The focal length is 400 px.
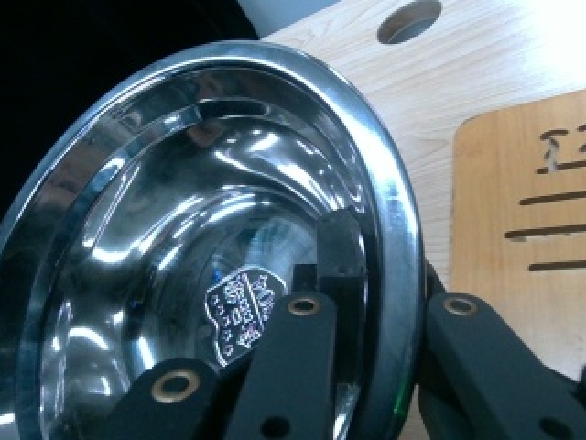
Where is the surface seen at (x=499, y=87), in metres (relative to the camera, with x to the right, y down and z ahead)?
(0.108, -0.070, 0.201)

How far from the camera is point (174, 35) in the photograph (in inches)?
49.76

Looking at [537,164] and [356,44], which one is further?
[356,44]

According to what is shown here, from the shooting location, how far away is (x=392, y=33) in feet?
0.949

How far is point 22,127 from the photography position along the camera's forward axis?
2.996ft

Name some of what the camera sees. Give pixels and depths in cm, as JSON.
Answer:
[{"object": "bowl", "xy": [174, 239], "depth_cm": 17.9}]

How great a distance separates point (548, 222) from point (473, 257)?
0.031 m

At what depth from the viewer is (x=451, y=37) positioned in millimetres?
247

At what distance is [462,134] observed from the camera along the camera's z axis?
195 mm

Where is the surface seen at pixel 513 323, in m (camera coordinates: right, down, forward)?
(0.078, 0.037, 0.134)

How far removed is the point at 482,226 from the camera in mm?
161

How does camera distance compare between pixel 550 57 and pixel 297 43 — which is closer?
pixel 550 57

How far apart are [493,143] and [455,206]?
38mm

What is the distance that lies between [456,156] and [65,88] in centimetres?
111.6

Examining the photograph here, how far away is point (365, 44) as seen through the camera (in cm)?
29.9

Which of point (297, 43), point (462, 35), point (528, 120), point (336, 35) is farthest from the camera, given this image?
point (297, 43)

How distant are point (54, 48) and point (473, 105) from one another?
1.142 m

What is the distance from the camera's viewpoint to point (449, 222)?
173mm
